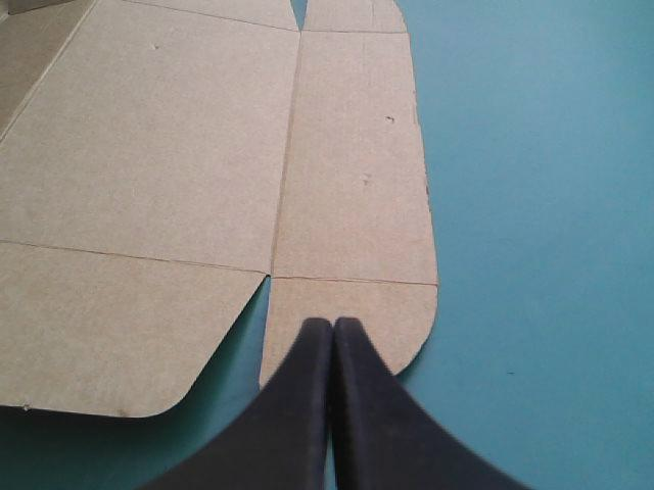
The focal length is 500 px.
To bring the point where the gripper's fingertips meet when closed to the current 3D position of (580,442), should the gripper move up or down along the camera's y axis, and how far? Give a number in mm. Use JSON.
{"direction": "down", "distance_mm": 72}

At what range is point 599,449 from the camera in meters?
0.24

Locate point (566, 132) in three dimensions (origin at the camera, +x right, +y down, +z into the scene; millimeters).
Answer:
(181, -67, 384)

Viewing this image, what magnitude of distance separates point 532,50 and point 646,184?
0.555 ft

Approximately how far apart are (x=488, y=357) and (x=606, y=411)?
5.8 centimetres

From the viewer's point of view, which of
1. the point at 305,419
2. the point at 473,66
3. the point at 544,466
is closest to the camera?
the point at 305,419

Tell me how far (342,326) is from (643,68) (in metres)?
0.45

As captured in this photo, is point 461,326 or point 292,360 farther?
point 461,326

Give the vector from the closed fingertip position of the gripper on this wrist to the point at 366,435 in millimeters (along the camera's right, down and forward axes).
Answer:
(4, -2, -50)

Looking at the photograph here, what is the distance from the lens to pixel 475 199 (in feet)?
1.11

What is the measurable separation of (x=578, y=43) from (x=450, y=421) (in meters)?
0.38

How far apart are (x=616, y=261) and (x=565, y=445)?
124 millimetres

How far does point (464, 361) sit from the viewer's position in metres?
0.26

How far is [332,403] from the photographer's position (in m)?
0.10

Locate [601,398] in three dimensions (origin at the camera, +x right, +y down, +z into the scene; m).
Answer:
(0.136, 0.088, 0.252)

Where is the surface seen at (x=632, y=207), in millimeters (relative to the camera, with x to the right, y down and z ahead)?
(201, -9, 335)

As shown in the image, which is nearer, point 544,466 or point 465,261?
point 544,466

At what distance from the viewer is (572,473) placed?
0.23 meters

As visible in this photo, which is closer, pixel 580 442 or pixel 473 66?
pixel 580 442

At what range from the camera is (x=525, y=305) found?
0.28 metres

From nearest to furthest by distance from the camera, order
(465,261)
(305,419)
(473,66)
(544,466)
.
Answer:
(305,419), (544,466), (465,261), (473,66)

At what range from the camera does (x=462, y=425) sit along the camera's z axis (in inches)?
9.52

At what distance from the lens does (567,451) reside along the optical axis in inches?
9.28

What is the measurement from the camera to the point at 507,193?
34.1 centimetres

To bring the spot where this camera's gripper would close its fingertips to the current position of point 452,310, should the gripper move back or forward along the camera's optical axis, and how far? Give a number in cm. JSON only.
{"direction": "forward", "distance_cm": 15.8}

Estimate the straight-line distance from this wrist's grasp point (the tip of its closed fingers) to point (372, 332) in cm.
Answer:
14.2

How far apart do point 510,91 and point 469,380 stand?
25.8 centimetres
